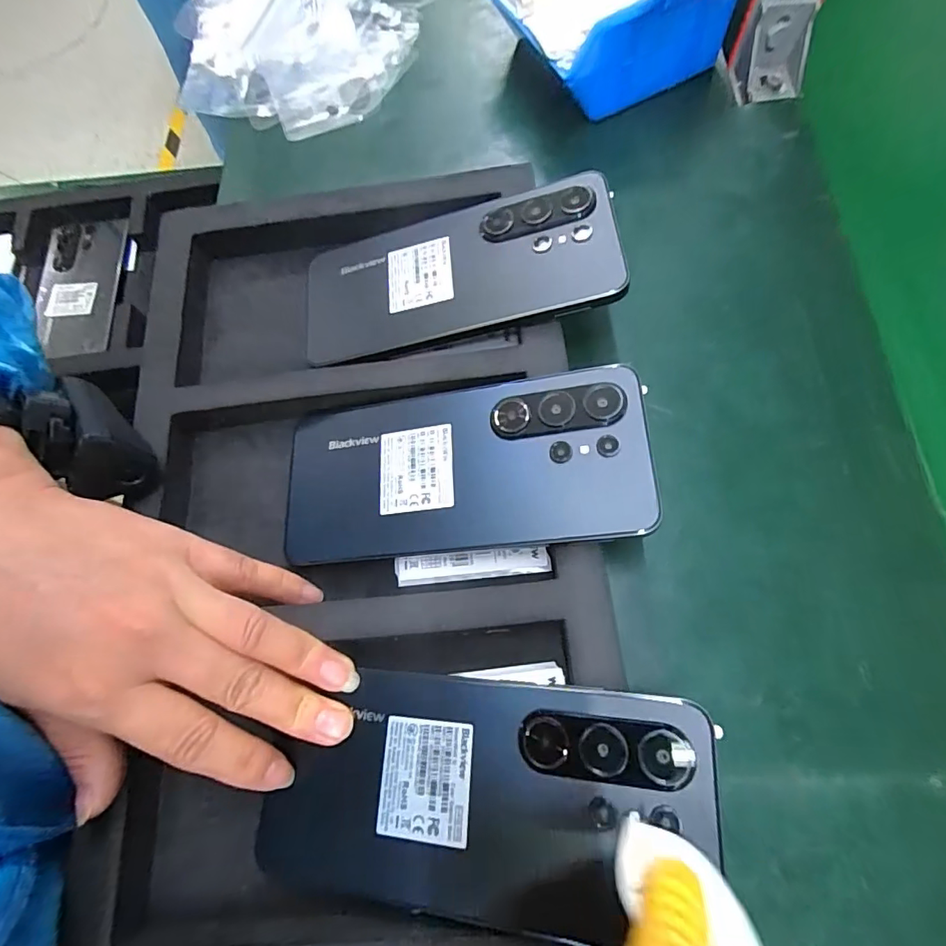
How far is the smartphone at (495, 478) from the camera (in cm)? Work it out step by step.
Edges: (287, 497), (651, 452)
Physical size parallel to the image plane ≈ 16.6 cm
Size in the image = √((651 − 287)² + (497 − 452)²) = 367 px
Focal length ≈ 510 px
Distance = focal length × physical size / size in the image = 510 × 16.6 / 367 = 23.1 cm
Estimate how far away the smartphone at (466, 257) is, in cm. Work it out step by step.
Edges: (307, 310), (618, 231)
Physical size parallel to the image plane ≈ 16.8 cm
Size in the image = √((618 − 307)² + (310 − 231)²) = 321 px
Distance = focal length × physical size / size in the image = 510 × 16.8 / 321 = 26.7 cm
